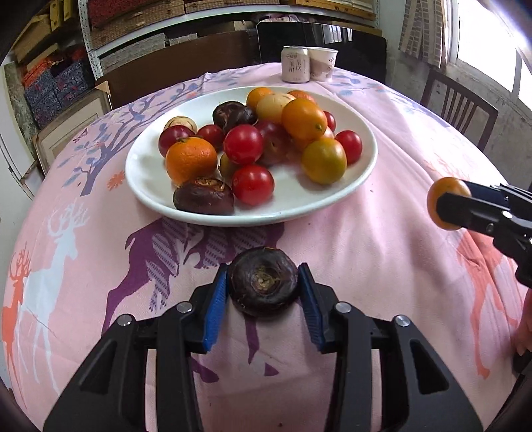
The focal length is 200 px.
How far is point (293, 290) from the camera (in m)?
0.104
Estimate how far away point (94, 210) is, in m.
0.176
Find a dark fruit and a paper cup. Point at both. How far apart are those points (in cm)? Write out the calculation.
Dark fruit: at (261, 275), depth ≈ 10.8 cm
Paper cup: at (322, 57), depth ≈ 33.6 cm
Gap across the image ≈ 41.2 cm
Depth gap = 33.6 - 10.8 = 22.8 cm
Total distance = √(gap across the image² + depth gap²) = √(41.2² + 22.8²) = 47.1 cm
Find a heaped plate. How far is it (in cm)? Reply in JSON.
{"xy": [298, 197], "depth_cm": 15.8}
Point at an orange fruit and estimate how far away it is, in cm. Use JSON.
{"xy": [191, 158], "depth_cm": 14.9}
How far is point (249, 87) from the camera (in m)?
0.266
